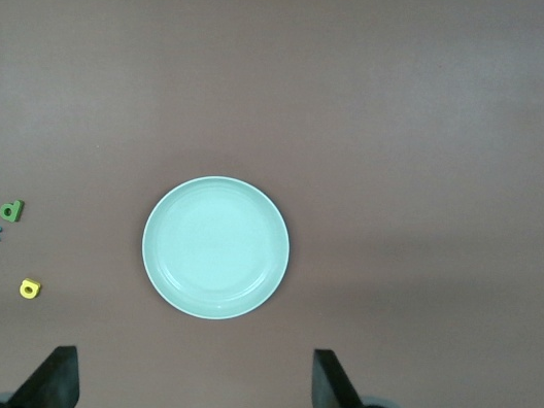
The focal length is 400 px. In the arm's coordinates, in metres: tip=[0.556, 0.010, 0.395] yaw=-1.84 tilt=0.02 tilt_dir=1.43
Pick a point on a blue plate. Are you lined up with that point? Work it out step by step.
Blue plate: at (216, 237)
Where the gripper would land: (219, 222)
Gap right in the picture ≈ -0.004 m
Gap up in the picture ≈ -0.021 m
Picture right, in the arm's axes = (cos(yaw), sin(yaw)) = (cos(-1.84), sin(-1.84)) = (-0.266, -0.964)
Picture up, in the arm's axes = (-sin(yaw), cos(yaw)) = (0.964, -0.266)
Move = gap right * picture right + gap up * picture up = -0.004 * (-0.266, -0.964) + (-0.021) * (0.964, -0.266) = (-0.019, 0.009) m
Goal = tip + move = (0.556, 0.010) + (-0.019, 0.009) = (0.537, 0.019) m
Length of the move = sqrt((-0.019)^2 + 0.009^2) = 0.021 m
Lined up (within 0.02 m)? 0.021 >= 0.02, so no
